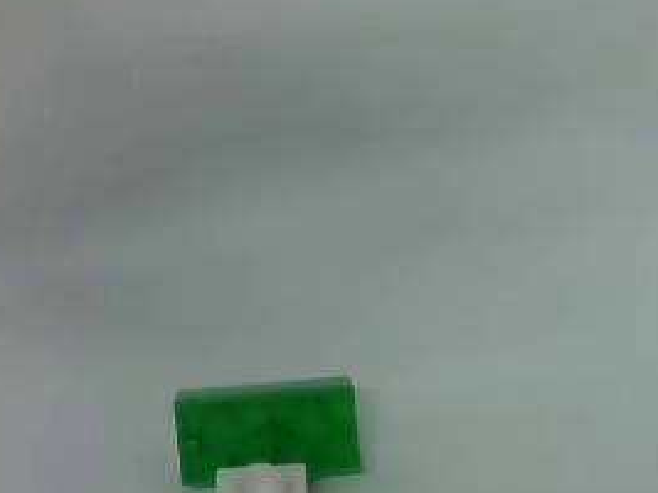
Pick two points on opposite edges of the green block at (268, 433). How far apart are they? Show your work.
Actual size: about 3.1 cm
Edge pixels: (178, 441), (358, 426)
Size in the image = sqrt((358 - 178)^2 + (441 - 426)^2) = 181 px
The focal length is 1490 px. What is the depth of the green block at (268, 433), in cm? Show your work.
Distance from the camera = focal length * actual size / size in the image = 1490 * 3.1 / 181 = 25.5 cm
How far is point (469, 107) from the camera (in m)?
0.342
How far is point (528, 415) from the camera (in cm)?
27.7
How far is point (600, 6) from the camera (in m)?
0.369
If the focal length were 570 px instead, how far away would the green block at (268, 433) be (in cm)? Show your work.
Distance from the camera = focal length * actual size / size in the image = 570 * 3.1 / 181 = 9.8 cm
